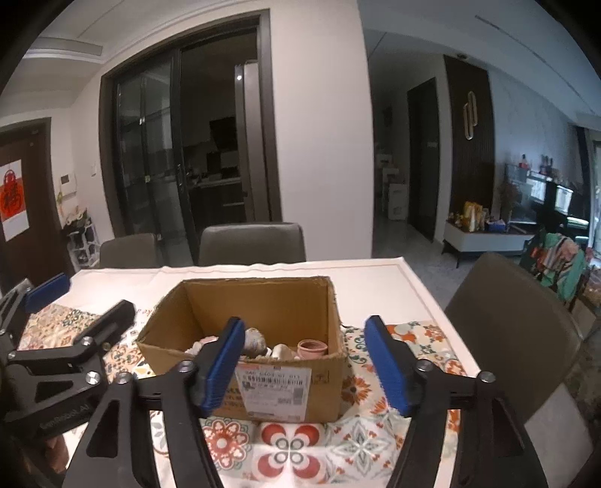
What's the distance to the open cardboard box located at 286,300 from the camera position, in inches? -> 13.1 in
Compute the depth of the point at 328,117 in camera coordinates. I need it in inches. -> 47.0 in
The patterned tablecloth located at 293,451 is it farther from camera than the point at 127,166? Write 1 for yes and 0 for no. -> 0
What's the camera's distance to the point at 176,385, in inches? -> 2.5 in
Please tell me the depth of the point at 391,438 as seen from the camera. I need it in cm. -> 21.8 cm
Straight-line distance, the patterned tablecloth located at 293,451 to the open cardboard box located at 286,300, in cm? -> 21.5 cm
